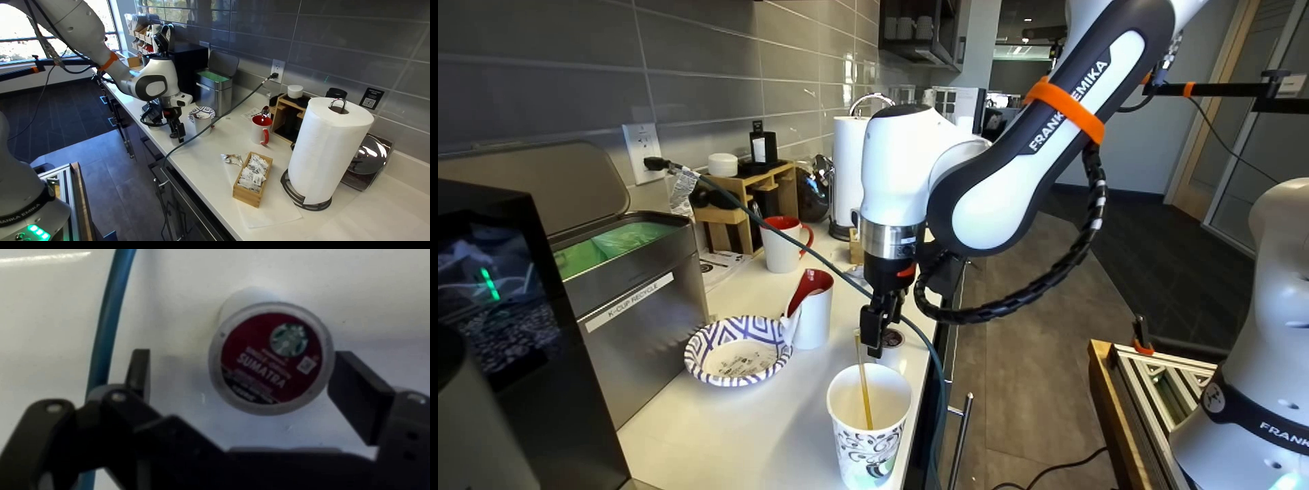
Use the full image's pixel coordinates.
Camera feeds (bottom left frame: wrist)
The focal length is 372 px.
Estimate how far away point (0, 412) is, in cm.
21.9
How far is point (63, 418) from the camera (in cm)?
10.5
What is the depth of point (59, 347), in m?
0.200
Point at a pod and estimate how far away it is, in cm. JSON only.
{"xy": [271, 359], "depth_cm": 14.7}
